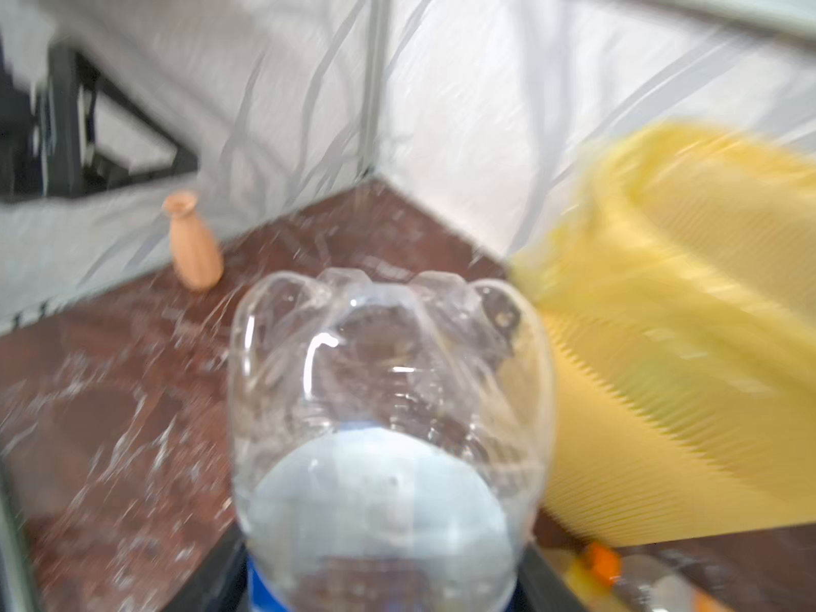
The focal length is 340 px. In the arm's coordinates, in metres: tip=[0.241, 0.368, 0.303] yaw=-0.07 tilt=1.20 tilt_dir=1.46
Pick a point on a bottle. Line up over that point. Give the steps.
Bottle: at (647, 585)
Going straight down, the gripper lands at: (335, 601)
Gap right in the image ~ 0.275 m
Gap up in the image ~ 0.005 m
Image right, in the arm's axes = (cos(yaw), sin(yaw)) = (cos(-0.07), sin(-0.07)) = (0.998, -0.070)
Image up, in the arm's axes = (-sin(yaw), cos(yaw)) = (0.070, 0.998)
Move = gap right * image right + gap up * image up = 0.275 * (0.998, -0.070) + 0.005 * (0.070, 0.998) = (0.275, -0.014) m
New position = tip + move = (0.241, 0.368) + (0.275, -0.014) = (0.516, 0.354) m
Distance to move = sqrt(0.275**2 + (-0.014)**2) = 0.275 m
Already lined up (within 0.02 m)? 0.275 >= 0.02, so no
